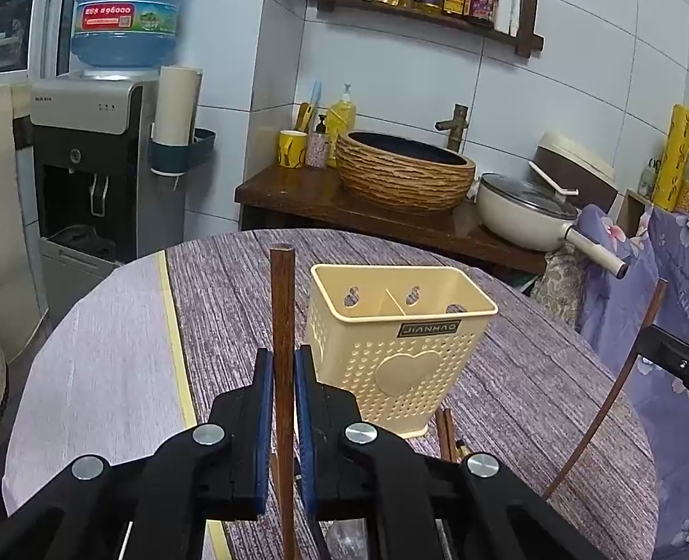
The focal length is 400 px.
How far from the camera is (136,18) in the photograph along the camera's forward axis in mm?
595

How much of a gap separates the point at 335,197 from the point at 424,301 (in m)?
0.661

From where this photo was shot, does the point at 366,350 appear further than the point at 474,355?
No

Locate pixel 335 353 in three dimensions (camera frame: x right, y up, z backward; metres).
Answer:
(-0.006, -0.050, -0.265)

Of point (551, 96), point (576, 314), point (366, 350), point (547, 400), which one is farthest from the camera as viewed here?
point (551, 96)

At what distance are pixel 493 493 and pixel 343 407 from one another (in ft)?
0.135

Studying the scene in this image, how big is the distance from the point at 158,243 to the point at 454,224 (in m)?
0.753

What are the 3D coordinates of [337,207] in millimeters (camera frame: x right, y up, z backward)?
(-16, 166, -901)

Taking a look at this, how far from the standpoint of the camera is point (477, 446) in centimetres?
36.5

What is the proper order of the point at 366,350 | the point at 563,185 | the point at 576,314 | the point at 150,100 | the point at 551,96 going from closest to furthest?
1. the point at 366,350
2. the point at 150,100
3. the point at 576,314
4. the point at 563,185
5. the point at 551,96

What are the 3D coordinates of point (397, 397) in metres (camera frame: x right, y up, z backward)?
(0.047, -0.098, -0.320)

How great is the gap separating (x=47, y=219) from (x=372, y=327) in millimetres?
930

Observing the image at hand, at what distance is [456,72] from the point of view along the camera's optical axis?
43.76 inches

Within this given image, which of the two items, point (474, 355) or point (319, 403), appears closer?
point (319, 403)

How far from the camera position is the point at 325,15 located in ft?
3.519

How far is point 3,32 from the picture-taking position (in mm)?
517

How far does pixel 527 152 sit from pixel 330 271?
1.178 meters

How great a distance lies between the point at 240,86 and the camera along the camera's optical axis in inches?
33.39

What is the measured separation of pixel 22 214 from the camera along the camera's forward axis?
72.9cm

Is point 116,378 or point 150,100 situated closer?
point 116,378

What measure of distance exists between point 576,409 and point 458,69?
1.073m

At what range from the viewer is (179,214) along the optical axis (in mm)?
995

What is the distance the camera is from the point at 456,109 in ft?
3.580
